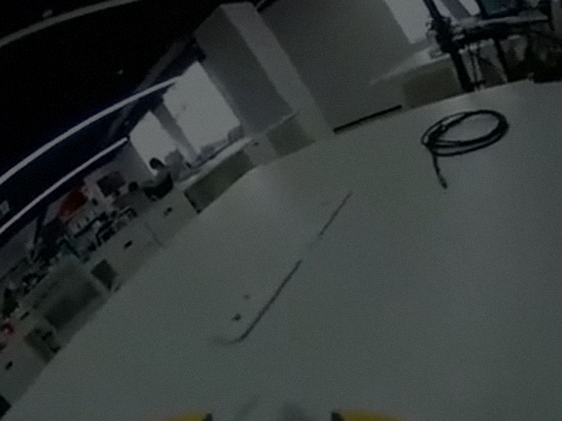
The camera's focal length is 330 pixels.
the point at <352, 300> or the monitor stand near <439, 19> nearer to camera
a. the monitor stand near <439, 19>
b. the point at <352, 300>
b
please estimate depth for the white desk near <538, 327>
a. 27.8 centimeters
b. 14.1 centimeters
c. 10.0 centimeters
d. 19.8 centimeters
b
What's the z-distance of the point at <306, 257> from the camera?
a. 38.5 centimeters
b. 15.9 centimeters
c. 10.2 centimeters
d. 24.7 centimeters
a
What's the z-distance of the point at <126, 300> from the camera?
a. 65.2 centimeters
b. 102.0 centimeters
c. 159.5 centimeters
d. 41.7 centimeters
a
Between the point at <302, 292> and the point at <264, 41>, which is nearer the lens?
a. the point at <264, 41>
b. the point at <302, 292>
b
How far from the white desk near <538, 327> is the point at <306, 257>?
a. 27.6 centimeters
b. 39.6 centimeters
a
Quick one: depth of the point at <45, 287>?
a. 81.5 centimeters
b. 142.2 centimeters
b
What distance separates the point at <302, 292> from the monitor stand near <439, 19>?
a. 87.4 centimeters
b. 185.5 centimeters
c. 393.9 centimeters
a
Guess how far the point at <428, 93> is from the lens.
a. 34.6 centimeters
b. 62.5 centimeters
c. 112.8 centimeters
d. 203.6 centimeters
d
